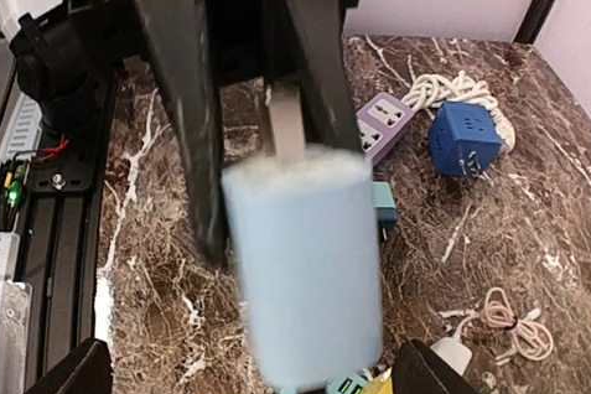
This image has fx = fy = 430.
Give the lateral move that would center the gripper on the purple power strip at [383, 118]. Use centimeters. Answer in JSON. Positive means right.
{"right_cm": 14}

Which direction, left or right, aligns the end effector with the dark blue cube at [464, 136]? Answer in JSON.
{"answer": "right"}

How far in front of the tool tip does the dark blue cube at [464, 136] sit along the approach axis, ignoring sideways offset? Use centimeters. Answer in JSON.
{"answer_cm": 30}

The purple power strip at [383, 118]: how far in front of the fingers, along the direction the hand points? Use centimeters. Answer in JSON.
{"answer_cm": 36}

